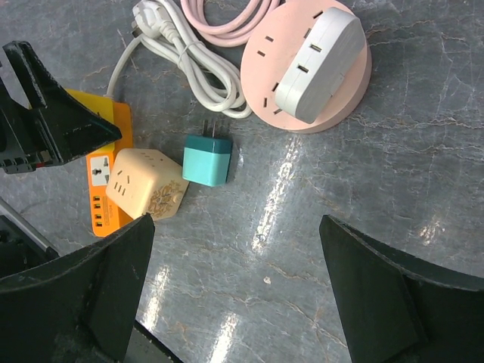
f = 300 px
> When the gripper slides sideways to push the beige cube socket at (143, 185), which side of the gripper leads, left or right, from the camera's view?
Left
> Suppose the picture is rotated 180 degrees. Which side of the gripper would the beige cube socket at (143, 185) then be on, left or right?
Right
